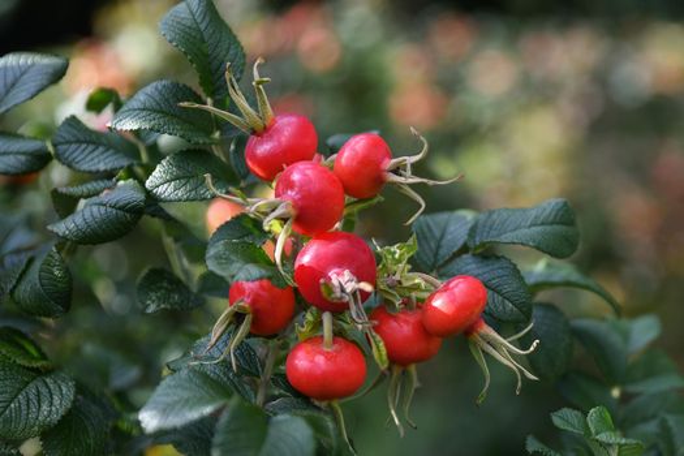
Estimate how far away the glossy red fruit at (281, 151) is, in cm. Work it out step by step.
Endpoints: (246, 163), (314, 126)
Actual size: about 2.4 cm
Size in the image = sqrt((314 - 246)^2 + (163 - 126)^2) = 77 px
Focal length: about 1460 px
Distance from the camera = focal length * actual size / size in the image = 1460 * 2.4 / 77 = 45.5 cm
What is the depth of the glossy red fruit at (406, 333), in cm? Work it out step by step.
Endpoints: (370, 314), (438, 351)
Actual size: about 2.3 cm
Size in the image = sqrt((438 - 370)^2 + (351 - 314)^2) = 77 px
Distance from the camera = focal length * actual size / size in the image = 1460 * 2.3 / 77 = 43.6 cm
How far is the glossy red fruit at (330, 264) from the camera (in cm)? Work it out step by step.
Endpoints: (293, 271), (376, 271)
Actual size: about 2.4 cm
Size in the image = 376 - 293 = 83 px
Distance from the camera = focal length * actual size / size in the image = 1460 * 2.4 / 83 = 42.2 cm
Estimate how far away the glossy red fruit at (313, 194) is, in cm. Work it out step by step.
Endpoints: (311, 161), (311, 237)
Actual size: about 2.2 cm
Size in the image = 237 - 161 = 76 px
Distance from the camera = focal length * actual size / size in the image = 1460 * 2.2 / 76 = 42.3 cm
